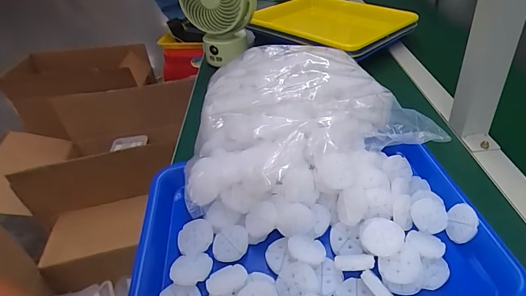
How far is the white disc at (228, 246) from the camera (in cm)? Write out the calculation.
Edges: (230, 225), (230, 262)
Physical size ≈ 3.6 cm
Size in the image = 262 - 225 = 37 px
Focal length ≈ 350 px
Distance = focal length × physical size / size in the image = 350 × 3.6 / 37 = 34.1 cm
